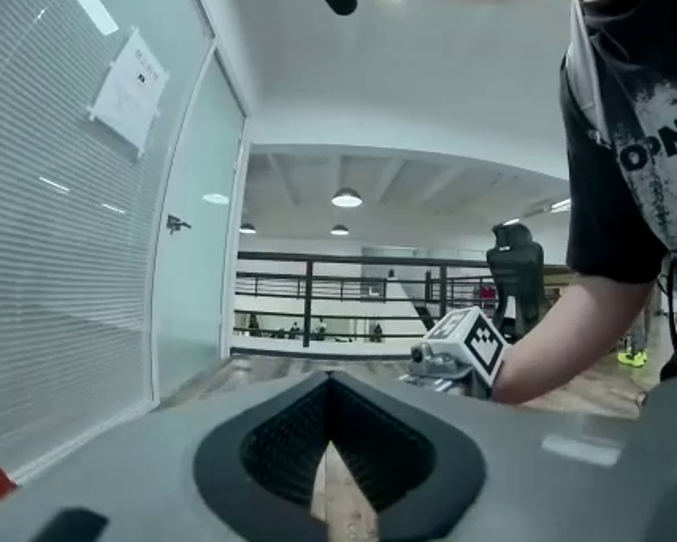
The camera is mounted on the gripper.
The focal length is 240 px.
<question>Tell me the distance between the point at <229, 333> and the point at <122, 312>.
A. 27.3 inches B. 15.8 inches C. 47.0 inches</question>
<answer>C. 47.0 inches</answer>
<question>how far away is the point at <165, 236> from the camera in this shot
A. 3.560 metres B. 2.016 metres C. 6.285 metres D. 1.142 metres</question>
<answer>D. 1.142 metres</answer>
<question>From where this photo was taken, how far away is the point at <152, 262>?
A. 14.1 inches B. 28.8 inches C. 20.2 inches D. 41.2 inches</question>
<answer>D. 41.2 inches</answer>
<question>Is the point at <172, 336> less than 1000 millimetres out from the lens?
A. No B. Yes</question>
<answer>A. No</answer>
